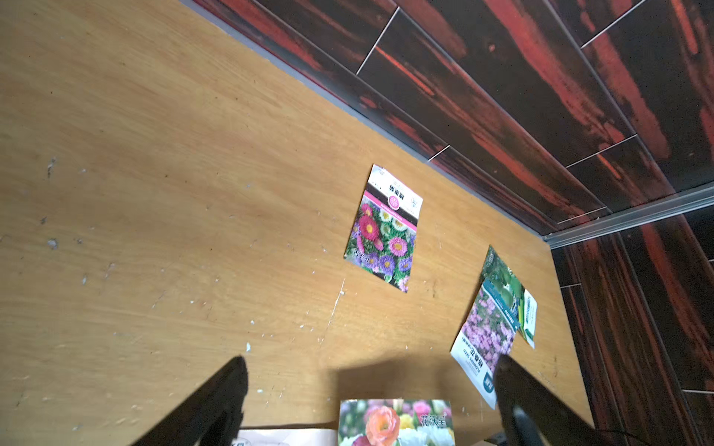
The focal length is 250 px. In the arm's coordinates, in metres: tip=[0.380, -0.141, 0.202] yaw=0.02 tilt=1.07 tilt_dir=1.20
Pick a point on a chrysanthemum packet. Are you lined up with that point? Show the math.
Chrysanthemum packet: at (383, 237)
Spot straight below the gripper: (247, 365)
Offset right in the picture ~ 0.160 m
Offset up in the picture ~ 0.162 m
Picture right, in the arm's axes = (cos(yaw), sin(yaw)) = (cos(0.02), sin(0.02)) = (1.000, 0.020)
Picture up, in the arm's axes = (-sin(yaw), cos(yaw)) = (-0.020, 1.000)
Move = offset right * picture right + offset up * picture up = 0.160 * (1.000, 0.020) + 0.162 * (-0.020, 1.000) = (0.157, 0.165) m
New position = tip + move = (0.380, -0.141) + (0.157, 0.165) = (0.537, 0.024) m
Distance to move = sqrt(0.157**2 + 0.165**2) = 0.228 m
Lined up (within 0.02 m)? 0.228 >= 0.02, so no
